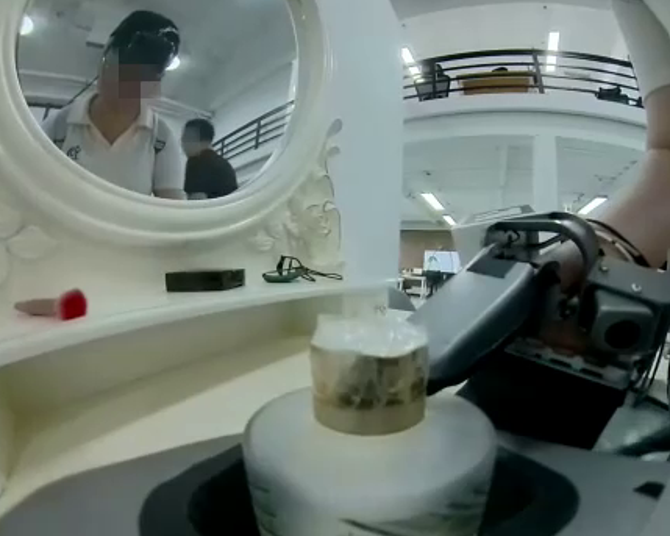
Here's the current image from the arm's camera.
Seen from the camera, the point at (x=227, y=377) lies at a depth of 220 millimeters.
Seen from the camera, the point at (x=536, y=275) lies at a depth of 83 millimeters.
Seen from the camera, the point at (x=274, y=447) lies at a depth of 65 millimeters.
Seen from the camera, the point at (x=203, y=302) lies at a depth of 168 millimeters.
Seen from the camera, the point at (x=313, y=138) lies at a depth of 424 millimeters.
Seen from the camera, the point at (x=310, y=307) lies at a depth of 361 millimeters.
